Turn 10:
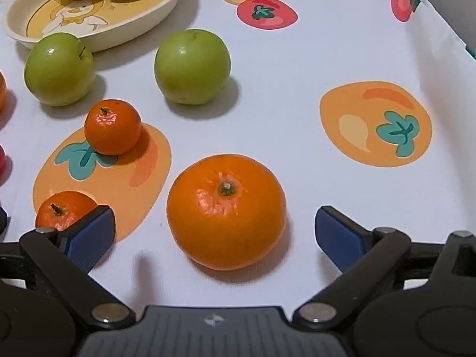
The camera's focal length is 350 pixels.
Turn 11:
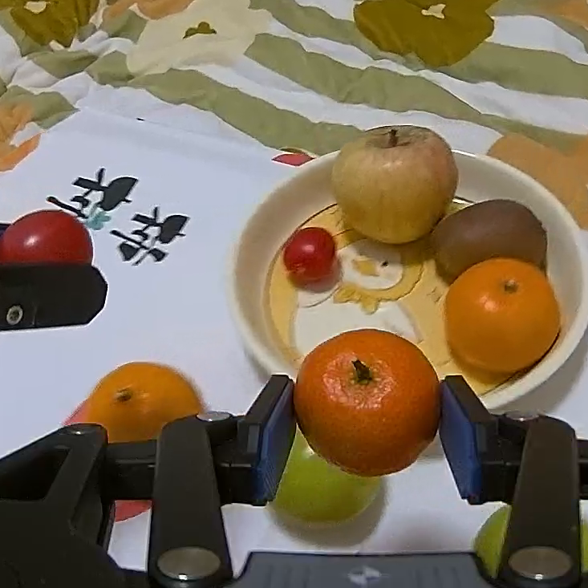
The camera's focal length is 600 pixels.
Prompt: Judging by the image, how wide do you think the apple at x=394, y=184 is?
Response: about 7.1 centimetres

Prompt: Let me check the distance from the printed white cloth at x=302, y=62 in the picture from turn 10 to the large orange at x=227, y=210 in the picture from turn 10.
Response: about 19.4 centimetres

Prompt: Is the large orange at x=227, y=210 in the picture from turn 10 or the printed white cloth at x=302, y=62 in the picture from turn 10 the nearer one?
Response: the large orange

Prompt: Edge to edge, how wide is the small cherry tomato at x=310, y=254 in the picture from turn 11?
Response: about 2.9 centimetres

